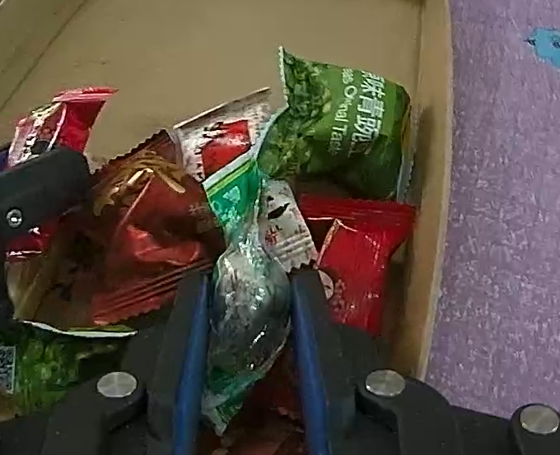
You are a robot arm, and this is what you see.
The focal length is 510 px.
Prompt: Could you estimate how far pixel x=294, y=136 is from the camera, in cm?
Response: 15.1 centimetres

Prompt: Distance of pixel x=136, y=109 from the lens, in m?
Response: 0.203 metres

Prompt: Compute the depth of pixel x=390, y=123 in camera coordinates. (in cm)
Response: 14.8 centimetres

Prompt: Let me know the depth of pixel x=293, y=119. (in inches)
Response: 6.0 inches

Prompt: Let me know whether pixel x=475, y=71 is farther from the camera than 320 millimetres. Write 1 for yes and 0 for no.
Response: 0

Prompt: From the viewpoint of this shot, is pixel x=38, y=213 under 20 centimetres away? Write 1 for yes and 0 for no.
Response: 1

